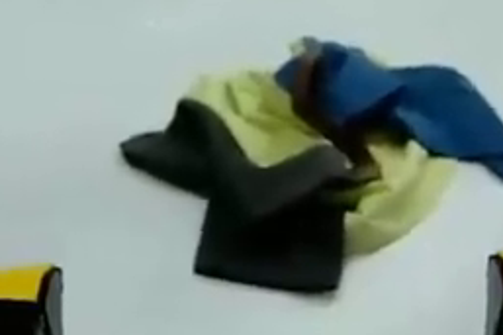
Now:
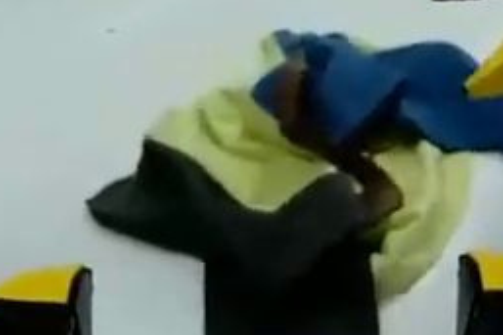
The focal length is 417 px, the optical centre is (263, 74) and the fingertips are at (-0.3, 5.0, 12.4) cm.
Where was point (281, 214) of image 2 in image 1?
[278, 168]
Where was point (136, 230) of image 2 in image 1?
[157, 170]
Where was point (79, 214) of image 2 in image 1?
[110, 153]
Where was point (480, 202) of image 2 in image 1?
[455, 198]
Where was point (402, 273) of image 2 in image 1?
[371, 234]
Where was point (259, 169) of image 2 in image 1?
[267, 138]
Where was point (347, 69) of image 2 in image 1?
[357, 72]
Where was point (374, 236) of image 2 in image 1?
[351, 198]
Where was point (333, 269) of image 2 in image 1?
[317, 225]
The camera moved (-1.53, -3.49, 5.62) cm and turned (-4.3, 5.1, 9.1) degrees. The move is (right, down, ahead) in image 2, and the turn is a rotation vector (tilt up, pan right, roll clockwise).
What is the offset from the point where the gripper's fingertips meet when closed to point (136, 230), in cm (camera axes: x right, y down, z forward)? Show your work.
Same point in image 1: (157, 170)
Lens distortion: too large to triangulate
Depth ≈ 24.0 cm
Right of the camera ≈ -8.0 cm
Down from the camera ≈ 9.8 cm
From the fingertips = (right, down, depth) − fingertips = (-8.0, 9.8, 24.0) − (-0.3, 5.0, 12.4) = (-7.7, 4.8, 11.6) cm
Would the fingertips close on that exact spot? no
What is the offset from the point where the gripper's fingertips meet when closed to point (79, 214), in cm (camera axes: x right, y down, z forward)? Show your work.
Same point in image 1: (110, 153)
Lens distortion: too large to triangulate
Depth ≈ 25.8 cm
Right of the camera ≈ -12.8 cm
Down from the camera ≈ 9.8 cm
From the fingertips = (right, down, depth) − fingertips = (-12.8, 9.8, 25.8) − (-0.3, 5.0, 12.4) = (-12.5, 4.8, 13.4) cm
Would the fingertips close on that exact spot? no
